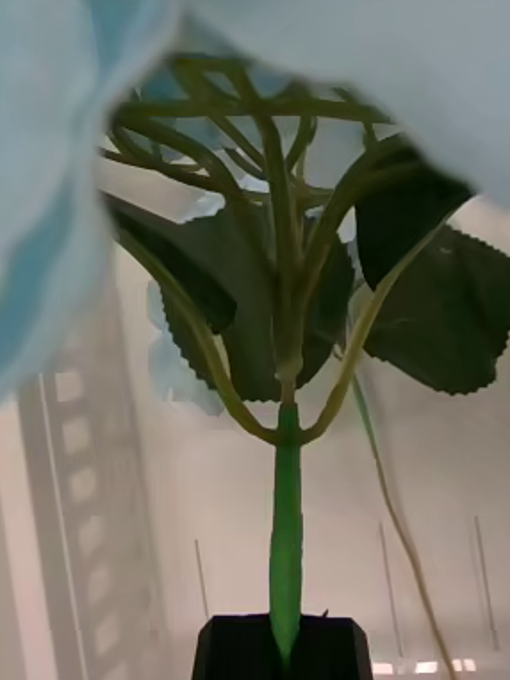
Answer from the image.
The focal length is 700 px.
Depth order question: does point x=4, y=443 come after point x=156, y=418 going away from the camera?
nope
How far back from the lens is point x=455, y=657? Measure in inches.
15.0 inches
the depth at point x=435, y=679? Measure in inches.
15.2 inches
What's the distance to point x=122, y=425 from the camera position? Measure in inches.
16.4 inches
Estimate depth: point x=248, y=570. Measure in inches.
16.1 inches
